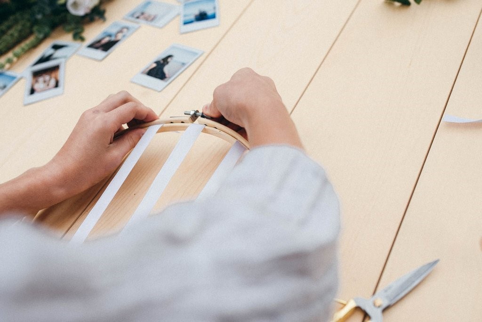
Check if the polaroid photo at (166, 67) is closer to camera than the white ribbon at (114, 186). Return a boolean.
false
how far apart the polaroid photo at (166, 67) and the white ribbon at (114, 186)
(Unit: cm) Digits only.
19.5
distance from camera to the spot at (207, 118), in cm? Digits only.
53.3
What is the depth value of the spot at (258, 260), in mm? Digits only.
329
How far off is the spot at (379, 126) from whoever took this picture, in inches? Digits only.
20.8
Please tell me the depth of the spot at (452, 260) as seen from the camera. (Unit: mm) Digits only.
440
